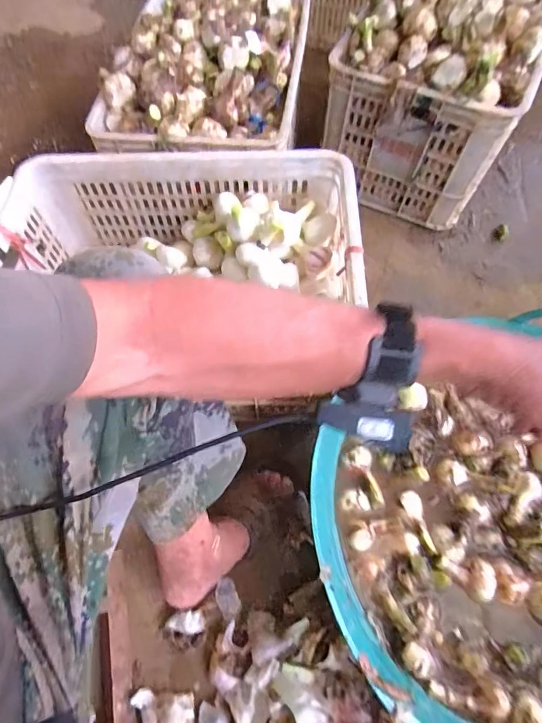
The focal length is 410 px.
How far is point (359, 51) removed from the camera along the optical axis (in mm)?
722

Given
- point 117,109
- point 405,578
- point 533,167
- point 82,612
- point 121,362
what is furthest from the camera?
point 533,167

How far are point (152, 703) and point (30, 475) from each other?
42.3 cm

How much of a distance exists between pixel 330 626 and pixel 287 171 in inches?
26.39

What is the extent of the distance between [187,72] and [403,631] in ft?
2.930

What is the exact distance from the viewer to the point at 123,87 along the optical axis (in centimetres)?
71.6

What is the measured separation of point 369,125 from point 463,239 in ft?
1.090

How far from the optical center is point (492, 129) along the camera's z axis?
0.721 metres

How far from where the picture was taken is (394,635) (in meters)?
0.509

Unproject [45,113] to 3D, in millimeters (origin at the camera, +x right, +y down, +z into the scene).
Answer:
(-706, -774, 1208)

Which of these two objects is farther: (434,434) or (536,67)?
(536,67)

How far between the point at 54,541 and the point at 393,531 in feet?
1.363

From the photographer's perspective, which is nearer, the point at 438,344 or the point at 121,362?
the point at 121,362

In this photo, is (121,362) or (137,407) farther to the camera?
(137,407)

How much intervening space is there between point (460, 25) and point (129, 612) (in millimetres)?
1077

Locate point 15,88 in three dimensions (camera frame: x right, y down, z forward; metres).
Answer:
(-0.832, -0.888, 1.249)

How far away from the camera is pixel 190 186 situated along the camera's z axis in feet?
2.239

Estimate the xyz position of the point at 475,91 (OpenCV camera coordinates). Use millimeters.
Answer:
(339, -451, 687)

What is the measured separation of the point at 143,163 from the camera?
0.644 m

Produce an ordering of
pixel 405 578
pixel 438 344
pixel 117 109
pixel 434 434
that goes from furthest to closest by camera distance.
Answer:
pixel 117 109, pixel 434 434, pixel 405 578, pixel 438 344

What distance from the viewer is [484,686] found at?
503mm

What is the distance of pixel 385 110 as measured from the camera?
765mm

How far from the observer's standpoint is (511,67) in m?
0.710
